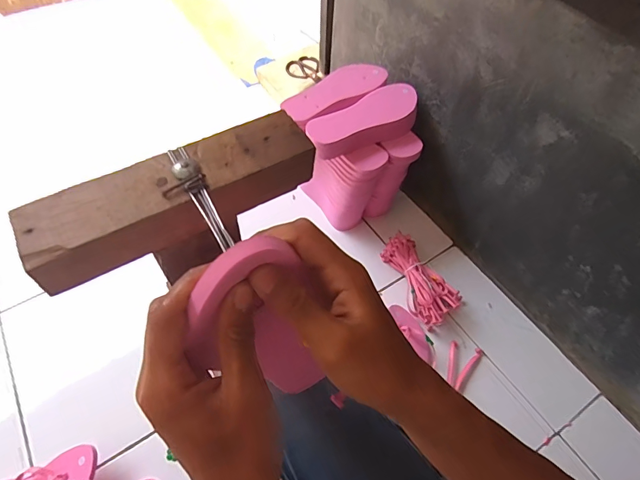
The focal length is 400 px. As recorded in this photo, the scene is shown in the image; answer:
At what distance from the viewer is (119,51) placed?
1.70 metres

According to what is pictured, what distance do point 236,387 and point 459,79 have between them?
0.70 metres

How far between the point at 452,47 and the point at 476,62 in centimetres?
5.7

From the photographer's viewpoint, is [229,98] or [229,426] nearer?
[229,426]

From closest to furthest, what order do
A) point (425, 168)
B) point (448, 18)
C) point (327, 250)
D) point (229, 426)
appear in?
1. point (229, 426)
2. point (327, 250)
3. point (448, 18)
4. point (425, 168)

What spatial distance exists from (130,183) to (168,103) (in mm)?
1308

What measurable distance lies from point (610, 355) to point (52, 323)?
1.10 metres

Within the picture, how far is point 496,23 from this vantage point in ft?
2.04

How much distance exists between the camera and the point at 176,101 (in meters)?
1.42

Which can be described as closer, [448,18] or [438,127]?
[448,18]

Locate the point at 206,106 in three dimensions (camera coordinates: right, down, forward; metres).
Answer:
(-0.387, -0.452, 1.358)

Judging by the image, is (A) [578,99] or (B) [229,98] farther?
(B) [229,98]

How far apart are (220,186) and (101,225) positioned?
8.2 centimetres

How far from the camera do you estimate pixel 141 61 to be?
1.63 meters

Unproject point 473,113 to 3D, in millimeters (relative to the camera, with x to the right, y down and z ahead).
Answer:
(282, -232, 737)

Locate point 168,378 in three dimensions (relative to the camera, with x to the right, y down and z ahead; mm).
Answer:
(-75, 69, 198)

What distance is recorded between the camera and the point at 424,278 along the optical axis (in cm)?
82.2

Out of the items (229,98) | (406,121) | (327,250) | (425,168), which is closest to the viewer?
(327,250)

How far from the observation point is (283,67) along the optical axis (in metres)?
1.20

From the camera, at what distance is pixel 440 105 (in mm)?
796

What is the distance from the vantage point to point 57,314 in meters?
0.88

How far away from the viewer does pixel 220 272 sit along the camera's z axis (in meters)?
0.20

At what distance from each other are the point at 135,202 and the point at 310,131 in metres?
0.52
